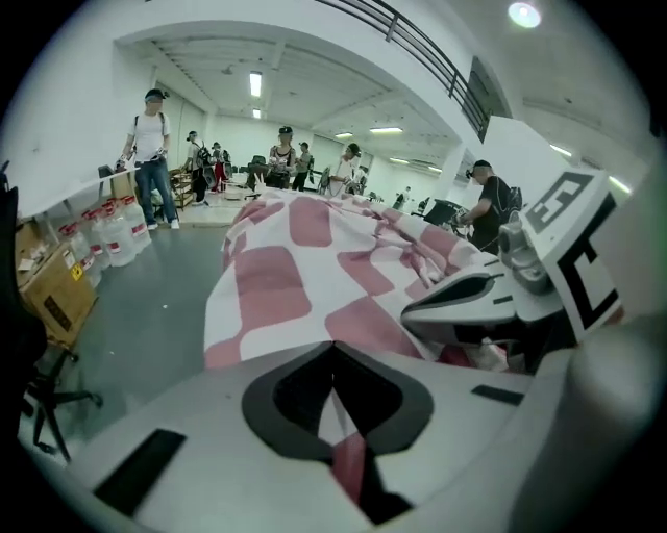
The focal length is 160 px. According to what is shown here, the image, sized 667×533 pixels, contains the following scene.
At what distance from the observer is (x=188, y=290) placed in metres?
0.901

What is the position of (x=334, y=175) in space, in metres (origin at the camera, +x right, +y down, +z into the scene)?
(0.026, -1.441, 2.300)

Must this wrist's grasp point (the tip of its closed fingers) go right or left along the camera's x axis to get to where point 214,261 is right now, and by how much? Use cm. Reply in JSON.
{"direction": "left", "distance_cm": 106.6}

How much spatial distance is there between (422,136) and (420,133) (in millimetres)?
145

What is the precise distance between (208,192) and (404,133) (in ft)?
19.621

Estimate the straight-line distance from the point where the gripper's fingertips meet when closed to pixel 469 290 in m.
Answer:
0.122

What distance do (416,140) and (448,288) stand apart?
209.02 inches

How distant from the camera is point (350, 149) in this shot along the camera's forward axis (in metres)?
2.134

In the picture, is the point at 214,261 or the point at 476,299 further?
the point at 214,261

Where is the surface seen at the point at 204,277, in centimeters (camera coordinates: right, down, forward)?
(-101.3, 9.4, 104.7)

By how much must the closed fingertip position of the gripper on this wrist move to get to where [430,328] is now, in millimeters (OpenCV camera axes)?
(74, -1, 4)

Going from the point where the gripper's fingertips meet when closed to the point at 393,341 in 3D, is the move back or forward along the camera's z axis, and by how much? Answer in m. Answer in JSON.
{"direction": "forward", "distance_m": 0.026}

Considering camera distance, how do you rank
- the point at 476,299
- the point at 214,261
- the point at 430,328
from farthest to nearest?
the point at 214,261 → the point at 430,328 → the point at 476,299

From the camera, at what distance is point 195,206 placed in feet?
8.857

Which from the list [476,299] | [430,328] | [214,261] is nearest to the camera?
[476,299]

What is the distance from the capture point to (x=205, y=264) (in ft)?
3.794

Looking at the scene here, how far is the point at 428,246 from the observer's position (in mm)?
290

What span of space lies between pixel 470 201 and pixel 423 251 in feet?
13.762

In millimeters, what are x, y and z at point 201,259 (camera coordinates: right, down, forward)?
(-1186, -54, 1187)

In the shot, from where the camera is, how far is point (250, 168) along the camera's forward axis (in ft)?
10.209

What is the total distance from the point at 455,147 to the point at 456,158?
25.1cm

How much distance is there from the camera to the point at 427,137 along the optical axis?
308.2 centimetres

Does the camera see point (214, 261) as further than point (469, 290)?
Yes

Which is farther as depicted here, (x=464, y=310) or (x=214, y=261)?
(x=214, y=261)

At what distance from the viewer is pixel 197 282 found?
0.986 m

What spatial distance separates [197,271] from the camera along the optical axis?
1.070 metres

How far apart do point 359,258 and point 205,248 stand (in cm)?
172.1
